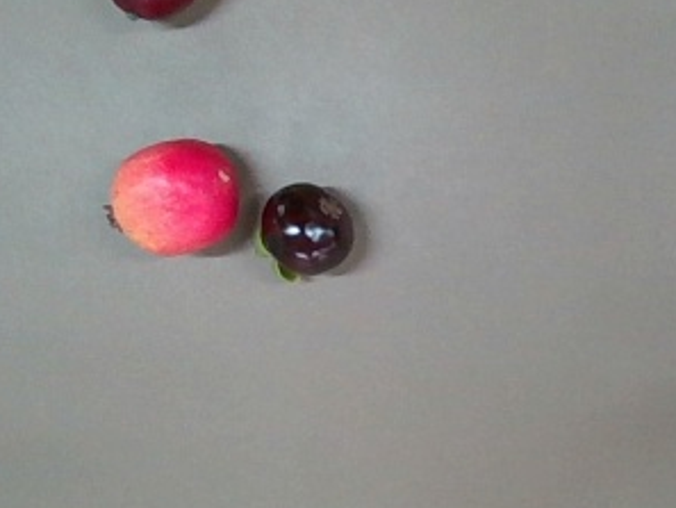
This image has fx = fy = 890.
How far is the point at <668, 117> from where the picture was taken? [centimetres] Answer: 57.1 centimetres
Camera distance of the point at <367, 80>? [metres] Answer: 0.611 metres
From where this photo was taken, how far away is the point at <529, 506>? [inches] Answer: 24.0 inches
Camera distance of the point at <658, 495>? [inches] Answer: 23.2 inches
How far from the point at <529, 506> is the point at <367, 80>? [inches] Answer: 12.5 inches
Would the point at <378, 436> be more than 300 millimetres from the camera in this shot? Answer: yep
